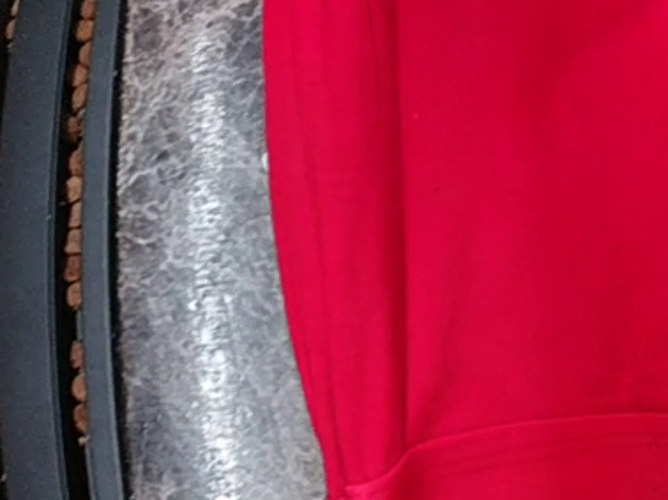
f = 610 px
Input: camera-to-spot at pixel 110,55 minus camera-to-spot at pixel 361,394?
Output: Roughly 43 millimetres.
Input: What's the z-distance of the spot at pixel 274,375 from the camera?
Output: Roughly 141 millimetres.
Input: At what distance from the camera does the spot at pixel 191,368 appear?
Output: Roughly 144 millimetres.
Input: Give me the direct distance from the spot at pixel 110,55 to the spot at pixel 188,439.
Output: Roughly 108 millimetres.
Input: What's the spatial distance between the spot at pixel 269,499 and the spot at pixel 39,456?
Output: Roughly 64 millimetres.
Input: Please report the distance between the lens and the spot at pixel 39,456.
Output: Roughly 143 millimetres.
